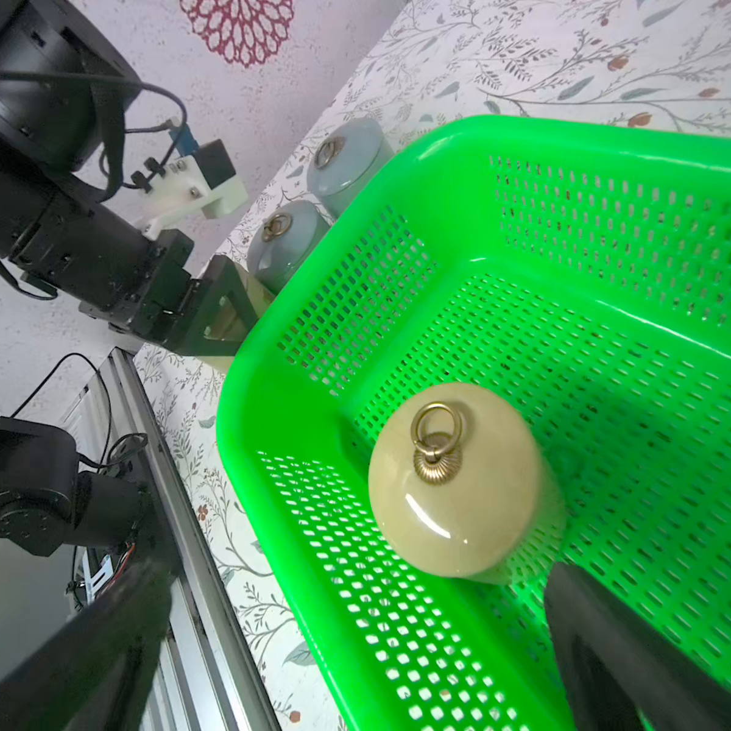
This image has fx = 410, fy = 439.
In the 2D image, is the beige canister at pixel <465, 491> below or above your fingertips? The beige canister at pixel <465, 491> appears above the fingertips in the 2D image.
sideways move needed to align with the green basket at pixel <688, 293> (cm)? From here, 17.5 cm right.
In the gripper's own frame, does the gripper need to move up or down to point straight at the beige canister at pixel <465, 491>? Move down.
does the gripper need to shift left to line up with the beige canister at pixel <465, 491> No
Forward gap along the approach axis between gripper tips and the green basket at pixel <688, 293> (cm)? Roughly 14.8 cm.
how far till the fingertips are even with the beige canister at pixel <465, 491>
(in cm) Close to 6.5 cm.
